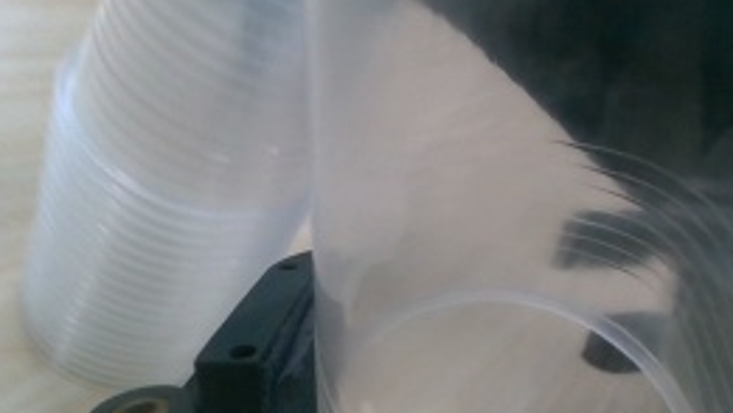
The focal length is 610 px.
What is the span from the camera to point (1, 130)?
0.258 m

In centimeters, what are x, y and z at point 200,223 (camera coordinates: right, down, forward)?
(-4.1, 0.5, 16.0)

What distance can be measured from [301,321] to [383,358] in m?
0.014

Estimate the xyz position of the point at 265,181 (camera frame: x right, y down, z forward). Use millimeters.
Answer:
(-25, -6, 158)

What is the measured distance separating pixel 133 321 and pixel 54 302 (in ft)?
0.080

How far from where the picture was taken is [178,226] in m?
0.161

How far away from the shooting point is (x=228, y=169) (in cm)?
15.0

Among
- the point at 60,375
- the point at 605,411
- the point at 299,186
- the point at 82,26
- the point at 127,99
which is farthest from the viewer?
the point at 82,26

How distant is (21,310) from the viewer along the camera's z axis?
0.690 ft

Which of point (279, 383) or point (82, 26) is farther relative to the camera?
point (82, 26)

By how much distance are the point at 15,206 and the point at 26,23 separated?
11.0 centimetres

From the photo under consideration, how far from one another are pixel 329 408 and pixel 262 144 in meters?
0.082

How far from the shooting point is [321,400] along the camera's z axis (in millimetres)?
83

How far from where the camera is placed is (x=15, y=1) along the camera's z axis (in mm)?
311

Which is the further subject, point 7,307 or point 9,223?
point 9,223

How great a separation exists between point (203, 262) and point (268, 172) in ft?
0.110

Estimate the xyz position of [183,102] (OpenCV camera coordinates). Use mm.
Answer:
(-39, -22, 141)

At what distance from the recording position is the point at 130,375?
0.200 metres

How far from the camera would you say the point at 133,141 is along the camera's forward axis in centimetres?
14.9

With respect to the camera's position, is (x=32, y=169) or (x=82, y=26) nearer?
(x=32, y=169)

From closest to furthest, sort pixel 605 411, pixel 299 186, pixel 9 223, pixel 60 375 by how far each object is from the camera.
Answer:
pixel 605 411 < pixel 299 186 < pixel 60 375 < pixel 9 223

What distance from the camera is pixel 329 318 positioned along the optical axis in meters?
0.080
